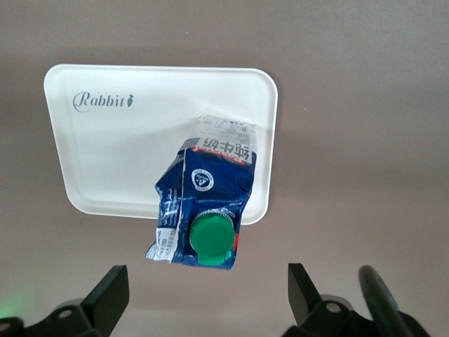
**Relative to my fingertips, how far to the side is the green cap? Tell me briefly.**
Estimate: 2 millimeters to the right.

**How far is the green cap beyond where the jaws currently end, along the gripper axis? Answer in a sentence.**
I'd say 22 millimeters.

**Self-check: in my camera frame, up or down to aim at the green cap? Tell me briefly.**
Up.

